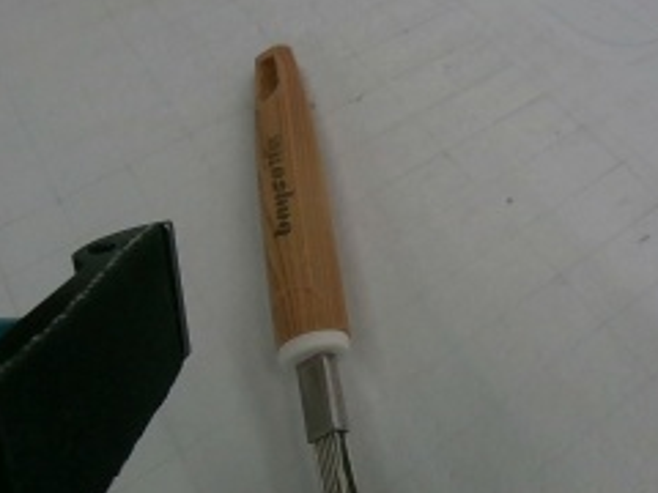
What distance is there between the surface at (571,488) and the light wooden handle at (289,220) (cm)? Use a full sentence.
Answer:
The straight-line distance between the surface at (571,488) and the light wooden handle at (289,220) is 10.2 cm.
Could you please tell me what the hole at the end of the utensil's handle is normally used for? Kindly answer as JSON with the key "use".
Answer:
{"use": "hanging the utensil up"}
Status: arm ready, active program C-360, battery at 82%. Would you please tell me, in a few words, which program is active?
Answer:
Program C-360
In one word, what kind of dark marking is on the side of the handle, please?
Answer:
Lettering
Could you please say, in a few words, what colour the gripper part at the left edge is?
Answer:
Black
